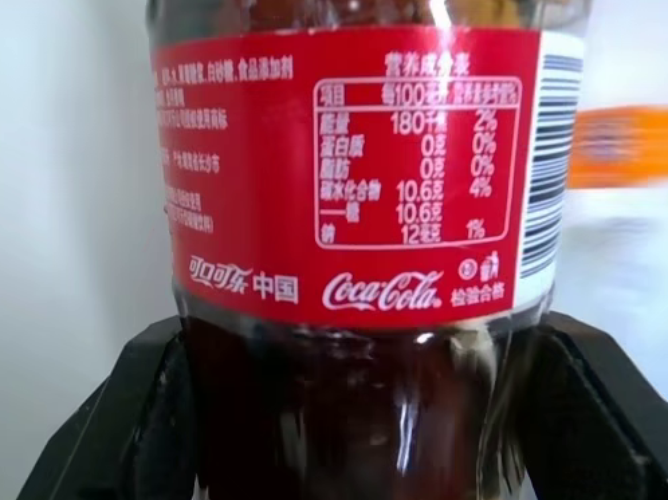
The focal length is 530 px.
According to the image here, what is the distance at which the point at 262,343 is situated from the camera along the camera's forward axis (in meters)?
0.07

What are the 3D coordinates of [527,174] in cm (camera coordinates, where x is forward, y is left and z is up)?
(6.5, -2.3, 0.9)

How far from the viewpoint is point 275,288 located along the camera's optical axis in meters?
0.06

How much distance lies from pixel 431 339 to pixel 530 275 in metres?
0.02

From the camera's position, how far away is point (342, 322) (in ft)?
0.20

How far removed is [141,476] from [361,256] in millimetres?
37

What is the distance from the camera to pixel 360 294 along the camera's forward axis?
6.1cm

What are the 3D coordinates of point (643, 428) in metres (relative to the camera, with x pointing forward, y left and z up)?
(0.062, -0.036, -0.021)

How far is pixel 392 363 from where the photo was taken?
0.06 m

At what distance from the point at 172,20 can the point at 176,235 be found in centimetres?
2.7

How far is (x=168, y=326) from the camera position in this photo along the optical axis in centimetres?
8.2

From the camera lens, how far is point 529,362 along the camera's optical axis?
7.4 centimetres

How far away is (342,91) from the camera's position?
0.187 feet

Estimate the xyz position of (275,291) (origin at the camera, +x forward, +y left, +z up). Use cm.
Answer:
(6.2, 0.7, -0.5)

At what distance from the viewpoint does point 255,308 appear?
0.06 meters

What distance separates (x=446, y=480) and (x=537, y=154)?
43 mm
